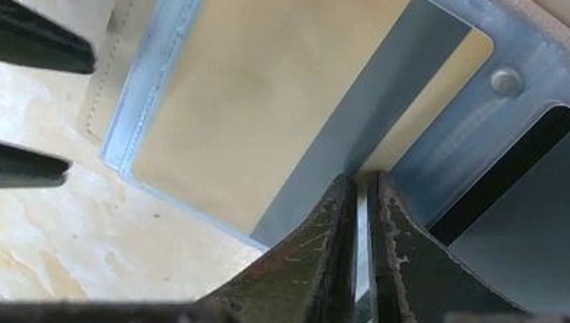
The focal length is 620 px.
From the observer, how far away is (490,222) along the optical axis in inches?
5.14

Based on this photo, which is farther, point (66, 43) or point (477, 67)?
point (66, 43)

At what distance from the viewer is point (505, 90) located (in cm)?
11.6

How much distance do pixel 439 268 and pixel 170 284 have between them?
0.140 metres

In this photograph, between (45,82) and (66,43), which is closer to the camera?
(66,43)

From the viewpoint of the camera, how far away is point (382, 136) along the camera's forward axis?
0.134m

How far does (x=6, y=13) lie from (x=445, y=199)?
3.80 inches

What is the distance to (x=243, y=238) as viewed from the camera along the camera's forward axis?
0.171 metres

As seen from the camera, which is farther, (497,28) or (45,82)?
(45,82)

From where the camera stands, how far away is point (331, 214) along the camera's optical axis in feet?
0.372

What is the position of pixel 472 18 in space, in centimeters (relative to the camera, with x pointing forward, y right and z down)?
(11.1, 3.5, -2.7)

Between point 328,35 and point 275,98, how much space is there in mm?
21

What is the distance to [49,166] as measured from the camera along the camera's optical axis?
0.140m

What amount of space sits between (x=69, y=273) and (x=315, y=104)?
0.137 metres

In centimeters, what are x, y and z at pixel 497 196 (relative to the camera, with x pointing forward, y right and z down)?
(12.7, 4.4, 0.8)

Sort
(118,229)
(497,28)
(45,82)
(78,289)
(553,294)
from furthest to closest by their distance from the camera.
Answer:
1. (78,289)
2. (118,229)
3. (45,82)
4. (553,294)
5. (497,28)

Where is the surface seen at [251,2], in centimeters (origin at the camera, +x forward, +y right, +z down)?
(12.6, -0.7, -3.2)

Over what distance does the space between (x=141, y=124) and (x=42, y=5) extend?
1.69 inches

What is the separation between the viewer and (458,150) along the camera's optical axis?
0.418 feet

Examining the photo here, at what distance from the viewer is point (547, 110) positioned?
0.112m

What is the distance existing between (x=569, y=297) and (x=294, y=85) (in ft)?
0.247

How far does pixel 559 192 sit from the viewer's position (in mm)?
119

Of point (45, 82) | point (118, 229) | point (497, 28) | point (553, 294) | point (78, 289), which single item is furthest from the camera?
point (78, 289)
